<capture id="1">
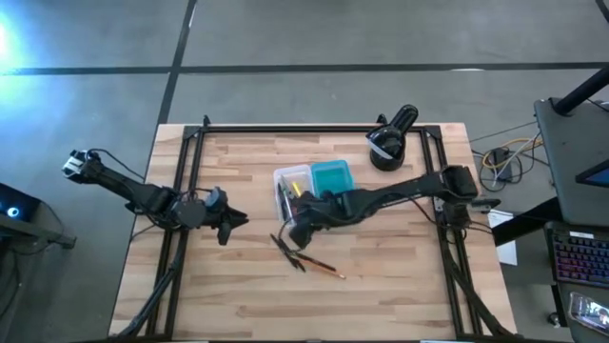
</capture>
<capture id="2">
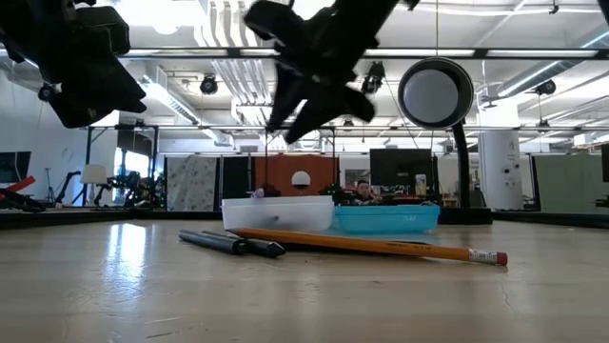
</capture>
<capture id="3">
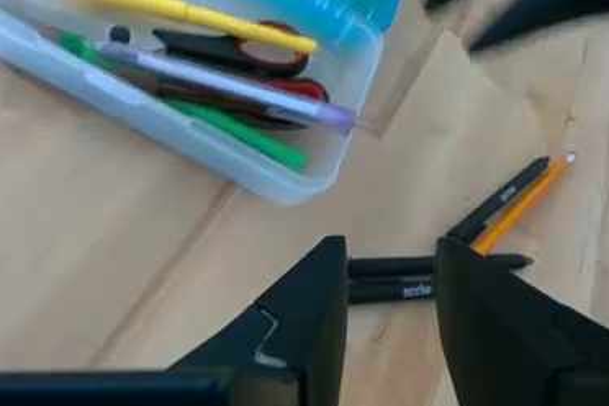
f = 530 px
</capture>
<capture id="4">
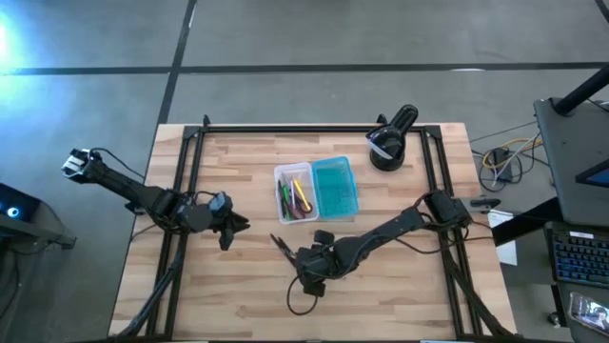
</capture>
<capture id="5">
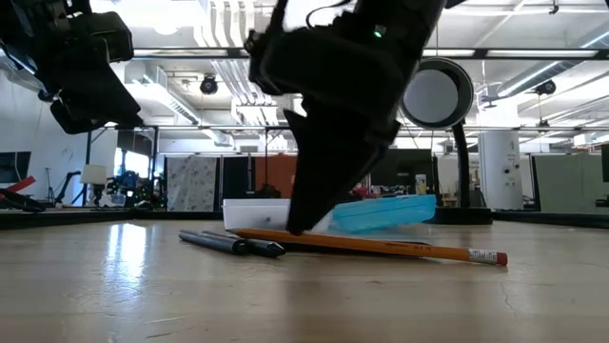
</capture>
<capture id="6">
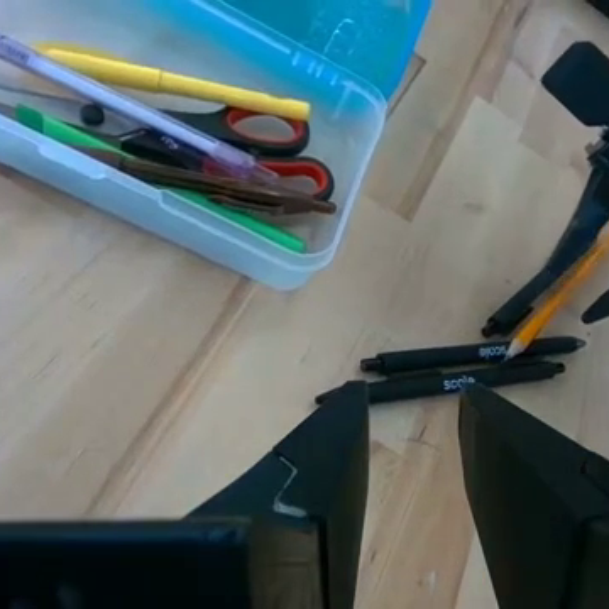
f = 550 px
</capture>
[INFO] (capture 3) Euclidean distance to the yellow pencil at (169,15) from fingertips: 8.8 in
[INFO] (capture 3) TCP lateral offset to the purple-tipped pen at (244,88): left 2.4 in
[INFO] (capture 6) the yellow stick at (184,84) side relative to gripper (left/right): left
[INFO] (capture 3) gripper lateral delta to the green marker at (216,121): left 3.0 in
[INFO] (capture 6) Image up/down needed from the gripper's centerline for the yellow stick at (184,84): up
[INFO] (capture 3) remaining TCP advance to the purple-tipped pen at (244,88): 6.7 in
